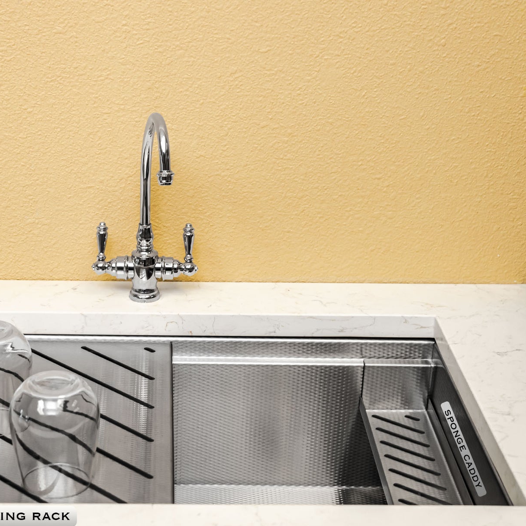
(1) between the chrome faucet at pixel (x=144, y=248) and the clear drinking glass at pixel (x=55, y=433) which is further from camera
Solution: the chrome faucet
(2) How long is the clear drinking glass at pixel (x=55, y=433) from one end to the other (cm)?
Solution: 13.8 cm
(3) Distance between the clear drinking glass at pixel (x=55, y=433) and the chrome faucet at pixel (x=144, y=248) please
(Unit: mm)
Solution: 387 mm
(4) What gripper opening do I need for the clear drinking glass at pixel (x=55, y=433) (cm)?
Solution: 9.1 cm
